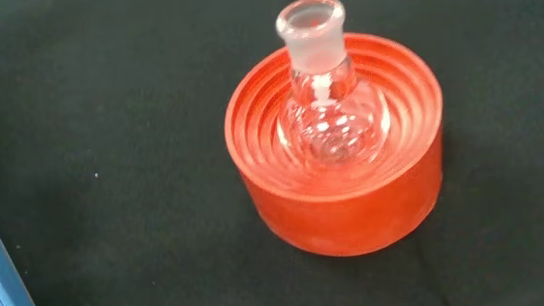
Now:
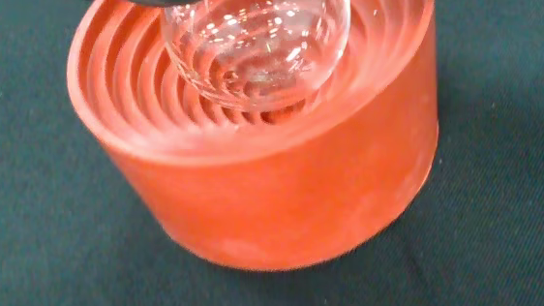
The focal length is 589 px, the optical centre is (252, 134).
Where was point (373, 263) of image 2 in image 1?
[397, 255]
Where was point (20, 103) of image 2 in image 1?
[164, 130]
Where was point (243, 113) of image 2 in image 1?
[329, 162]
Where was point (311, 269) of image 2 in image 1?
[360, 256]
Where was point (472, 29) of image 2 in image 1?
[469, 111]
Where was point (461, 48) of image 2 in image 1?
[460, 124]
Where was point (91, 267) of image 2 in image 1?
[223, 244]
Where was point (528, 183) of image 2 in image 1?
[492, 215]
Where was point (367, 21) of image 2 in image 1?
[406, 115]
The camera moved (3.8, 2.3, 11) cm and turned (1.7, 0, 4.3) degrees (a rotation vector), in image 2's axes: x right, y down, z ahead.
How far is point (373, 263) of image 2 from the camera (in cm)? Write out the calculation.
Match in image 1: (397, 255)
Lens distortion: small
Corrected for the turn = (397, 255) rotated by (-1.7, 0, -4.3) degrees = (407, 262)
Disparity in x = 407 - 373 = 34 px
Pixels from centre = 407 - 252 = 155 px
Depth = (focal length × move right - pixels from centre × move ahead) / disparity = (589 × 3.8 - 155 × 11) / 34 = (2238.2 - 1705) / 34 = 533.2 / 34 = 15.7 cm
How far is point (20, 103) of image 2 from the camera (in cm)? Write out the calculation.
Match in image 1: (164, 130)
Lens distortion: small
Corrected for the turn = (164, 130) rotated by (-1.7, 0, -4.3) degrees = (165, 154)
Disparity in x = 165 - 20 = 145 px
Pixels from centre = 165 - 252 = -87 px
Depth = (focal length × move right - pixels from centre × move ahead) / disparity = (589 × 3.8 - (-87) × 11) / 145 = (2238.2 - (-957)) / 145 = 3195.2 / 145 = 22.0 cm
